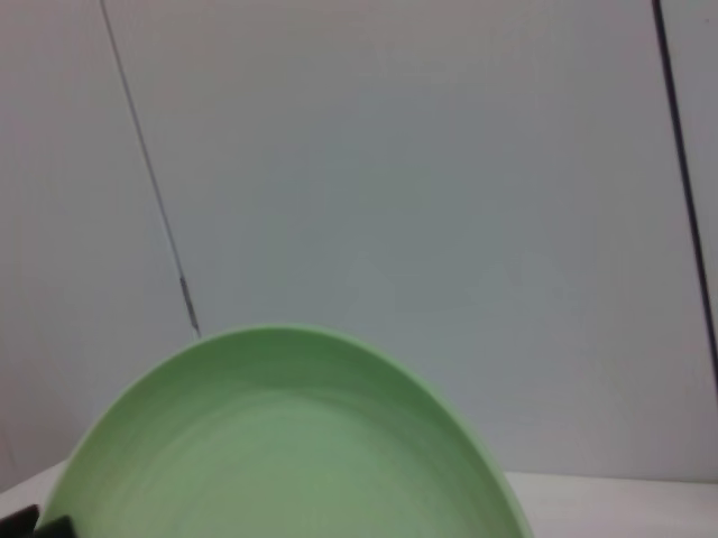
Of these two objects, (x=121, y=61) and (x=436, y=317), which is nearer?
(x=436, y=317)

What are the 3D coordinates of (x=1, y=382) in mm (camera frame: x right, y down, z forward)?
(-429, 132, 806)

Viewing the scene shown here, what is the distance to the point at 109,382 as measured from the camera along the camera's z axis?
0.690 metres

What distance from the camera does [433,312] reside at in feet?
1.504

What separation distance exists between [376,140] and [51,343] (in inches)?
18.52

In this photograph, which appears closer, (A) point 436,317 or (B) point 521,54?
(B) point 521,54

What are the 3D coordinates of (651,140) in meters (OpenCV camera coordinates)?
(0.148, -0.068, 0.357)

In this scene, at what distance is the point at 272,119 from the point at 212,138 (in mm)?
63

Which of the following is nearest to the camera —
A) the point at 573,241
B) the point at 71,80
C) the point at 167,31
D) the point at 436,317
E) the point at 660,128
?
the point at 660,128

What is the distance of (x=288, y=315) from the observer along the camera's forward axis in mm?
533

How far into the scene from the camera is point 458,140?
41.5 cm

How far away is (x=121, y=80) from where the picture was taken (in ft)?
1.841

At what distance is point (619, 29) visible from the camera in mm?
350

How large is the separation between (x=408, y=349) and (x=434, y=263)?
0.069 meters

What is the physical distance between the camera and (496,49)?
1.271 feet

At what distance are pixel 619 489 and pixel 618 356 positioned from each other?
0.261ft

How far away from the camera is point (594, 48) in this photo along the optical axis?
35.9 cm

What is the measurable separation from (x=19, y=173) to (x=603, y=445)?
58.4 centimetres

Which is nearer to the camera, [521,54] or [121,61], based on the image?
[521,54]

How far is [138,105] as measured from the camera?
22.01 inches

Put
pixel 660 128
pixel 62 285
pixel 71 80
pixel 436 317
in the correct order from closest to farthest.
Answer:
1. pixel 660 128
2. pixel 436 317
3. pixel 71 80
4. pixel 62 285

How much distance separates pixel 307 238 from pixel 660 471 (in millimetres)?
276

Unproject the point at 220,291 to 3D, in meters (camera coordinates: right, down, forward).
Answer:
(-0.122, 0.018, 0.568)
